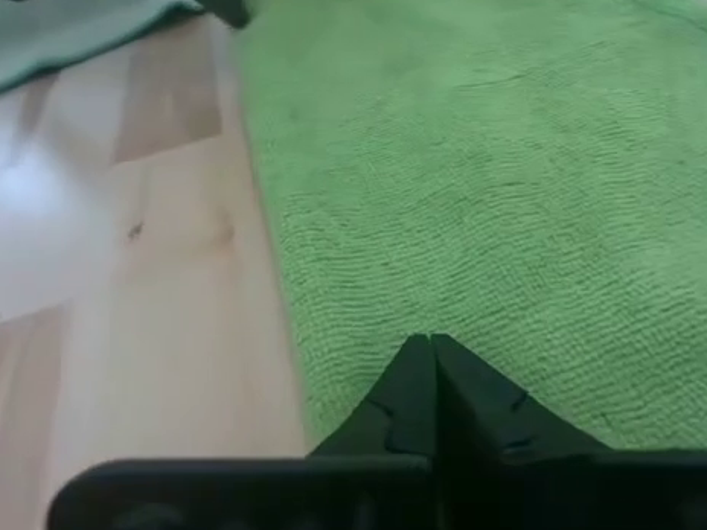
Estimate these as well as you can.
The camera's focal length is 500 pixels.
- What's the 3D distance the spot at 206,204 to the spot at 372,163?
A) 1.2 centimeters B) 6.1 centimeters C) 3.6 centimeters D) 2.1 centimeters
- B
- Depth estimate for the spot at 148,46, please.
A) 86.4 centimeters B) 43.7 centimeters C) 61.4 centimeters D) 31.1 centimeters
- D
- In terms of distance to the camera, which is greater: the spot at 374,151 or the spot at 488,445?
A) the spot at 488,445 B) the spot at 374,151
- B
- Depth of the spot at 101,37 minus depth of the spot at 477,383?
A) 8.9 centimeters B) 24.6 centimeters C) 12.5 centimeters D) 17.6 centimeters
- B
